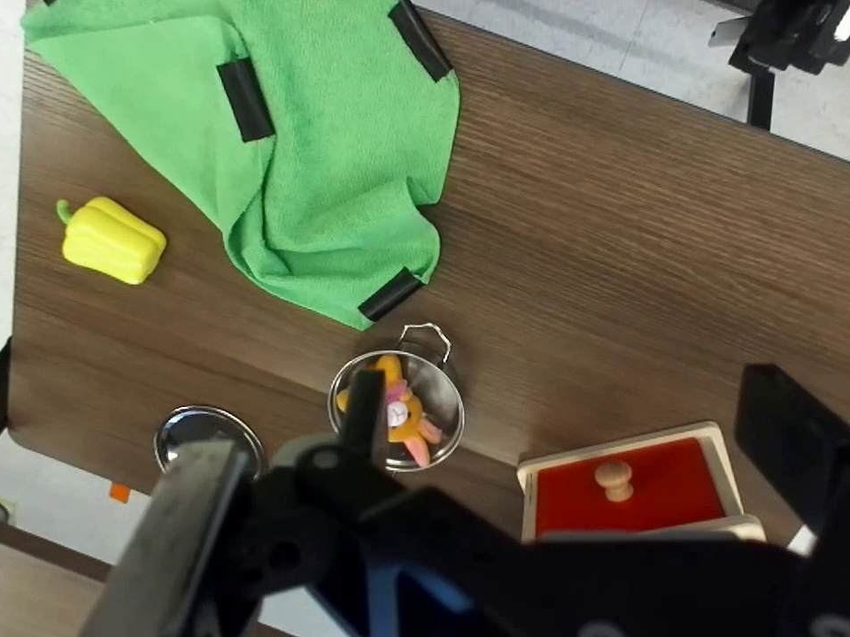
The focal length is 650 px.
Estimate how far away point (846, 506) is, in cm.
9.3
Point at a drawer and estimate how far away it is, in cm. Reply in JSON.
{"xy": [656, 496], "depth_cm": 40.8}
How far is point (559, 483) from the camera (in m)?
0.458
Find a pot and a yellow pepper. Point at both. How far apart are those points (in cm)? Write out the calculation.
Pot: at (447, 392), depth ≈ 49.2 cm
Yellow pepper: at (112, 241), depth ≈ 46.1 cm
Difference in the image plane ≈ 26.1 cm
Depth difference = 49.2 − 46.1 = 3.1 cm
Distance = √(difference in the image plane² + depth difference²) = √(26.1² + 3.1²) = 26.3 cm
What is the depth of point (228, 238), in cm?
45.3
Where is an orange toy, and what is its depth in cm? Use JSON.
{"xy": [413, 424], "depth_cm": 48.1}
